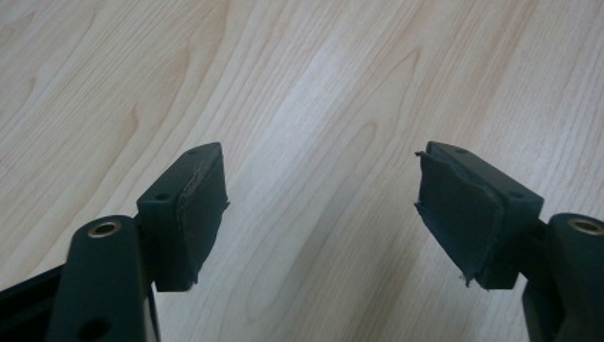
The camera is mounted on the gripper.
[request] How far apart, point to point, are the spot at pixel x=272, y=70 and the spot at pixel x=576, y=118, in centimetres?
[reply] about 15 centimetres
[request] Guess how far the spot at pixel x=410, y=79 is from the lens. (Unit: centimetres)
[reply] about 16 centimetres
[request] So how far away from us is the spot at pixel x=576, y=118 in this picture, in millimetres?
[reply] about 131 millimetres
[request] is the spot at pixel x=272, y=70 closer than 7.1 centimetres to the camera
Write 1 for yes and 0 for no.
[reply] 0
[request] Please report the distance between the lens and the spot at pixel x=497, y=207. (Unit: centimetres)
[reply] about 7 centimetres
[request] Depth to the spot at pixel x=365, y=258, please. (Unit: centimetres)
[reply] about 13 centimetres
